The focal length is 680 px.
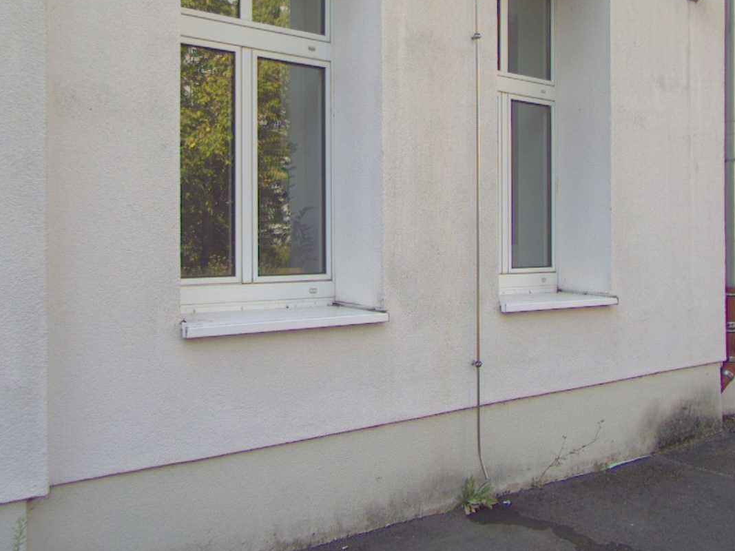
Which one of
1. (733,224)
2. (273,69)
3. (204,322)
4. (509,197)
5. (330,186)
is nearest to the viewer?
(204,322)

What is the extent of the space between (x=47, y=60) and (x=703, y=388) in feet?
17.3

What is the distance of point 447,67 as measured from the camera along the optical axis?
12.5ft

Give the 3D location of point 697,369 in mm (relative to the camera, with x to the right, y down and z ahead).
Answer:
(2447, 670, 5637)

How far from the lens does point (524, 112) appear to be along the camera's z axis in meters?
4.98

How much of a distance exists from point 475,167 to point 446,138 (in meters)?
0.29

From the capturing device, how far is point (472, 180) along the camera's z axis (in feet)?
12.8

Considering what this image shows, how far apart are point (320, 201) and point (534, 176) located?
7.23 feet

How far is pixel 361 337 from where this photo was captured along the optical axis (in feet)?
11.1

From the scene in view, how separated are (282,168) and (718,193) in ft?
12.6

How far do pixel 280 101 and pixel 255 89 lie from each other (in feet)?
2.44

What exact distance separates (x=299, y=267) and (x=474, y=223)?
1.03 meters

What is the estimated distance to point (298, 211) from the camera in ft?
13.8

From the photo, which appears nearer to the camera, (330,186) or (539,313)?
(330,186)

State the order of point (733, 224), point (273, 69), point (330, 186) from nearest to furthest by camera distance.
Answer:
1. point (273, 69)
2. point (330, 186)
3. point (733, 224)

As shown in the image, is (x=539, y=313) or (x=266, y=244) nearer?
(x=266, y=244)

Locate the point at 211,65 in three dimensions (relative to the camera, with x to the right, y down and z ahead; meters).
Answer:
(-0.72, -0.94, 3.06)

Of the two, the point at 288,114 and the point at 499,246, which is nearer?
the point at 288,114

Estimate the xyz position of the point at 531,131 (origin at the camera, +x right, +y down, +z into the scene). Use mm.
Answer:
(1207, -1036, 5287)

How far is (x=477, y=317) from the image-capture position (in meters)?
4.00

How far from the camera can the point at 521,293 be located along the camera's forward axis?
16.1 ft

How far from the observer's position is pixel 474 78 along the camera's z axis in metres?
3.90

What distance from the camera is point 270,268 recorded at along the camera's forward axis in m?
3.93
